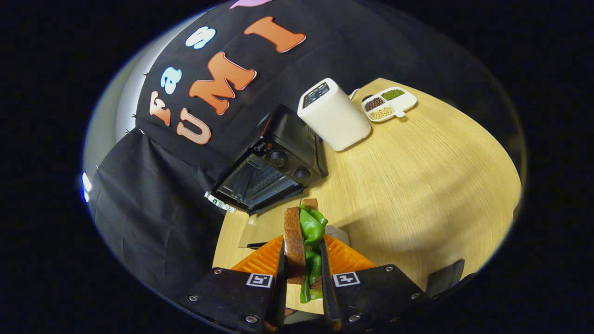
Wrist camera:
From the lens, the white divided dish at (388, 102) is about 31.7 centimetres away.
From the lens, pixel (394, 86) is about 32.6 centimetres away.
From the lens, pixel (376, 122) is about 33.5 centimetres away.
